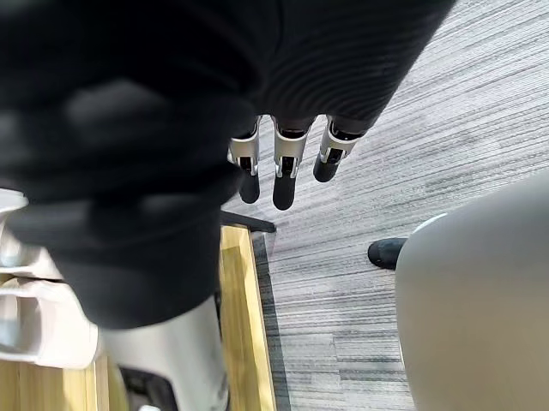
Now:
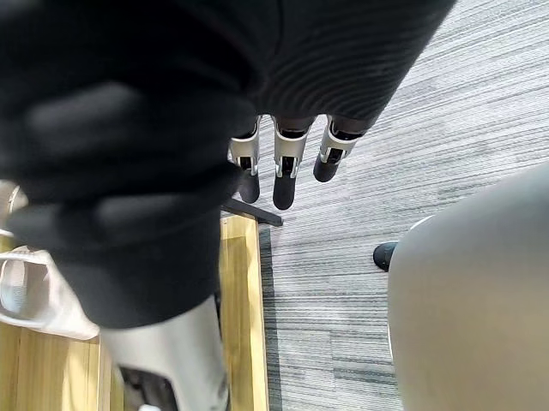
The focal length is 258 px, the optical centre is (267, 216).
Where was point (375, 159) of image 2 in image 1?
[360, 158]
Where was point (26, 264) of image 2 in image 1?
[17, 298]
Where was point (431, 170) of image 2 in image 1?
[417, 164]
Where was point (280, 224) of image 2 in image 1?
[274, 230]
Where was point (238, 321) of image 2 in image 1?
[239, 331]
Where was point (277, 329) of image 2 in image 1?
[279, 335]
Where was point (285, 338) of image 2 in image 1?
[288, 344]
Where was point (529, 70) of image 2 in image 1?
[503, 56]
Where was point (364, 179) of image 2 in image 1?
[351, 178]
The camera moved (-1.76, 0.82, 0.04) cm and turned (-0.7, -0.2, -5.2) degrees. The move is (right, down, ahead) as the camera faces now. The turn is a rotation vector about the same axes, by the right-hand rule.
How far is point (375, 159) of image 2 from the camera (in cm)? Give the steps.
Match in image 1: (360, 158)
Lens distortion: small
Corrected for the turn = (360, 158) rotated by (0.7, 0.2, 5.2) degrees = (366, 163)
Parallax in x = 366 - 375 = -9 px, too small to triangulate
Depth by eye ≈ 59.1 cm
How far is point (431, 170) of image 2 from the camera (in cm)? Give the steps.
Match in image 1: (417, 164)
Lens distortion: small
Corrected for the turn = (417, 164) rotated by (0.7, 0.2, 5.2) degrees = (423, 175)
Parallax in x = 423 - 431 = -8 px, too small to triangulate
Depth by eye ≈ 53.0 cm
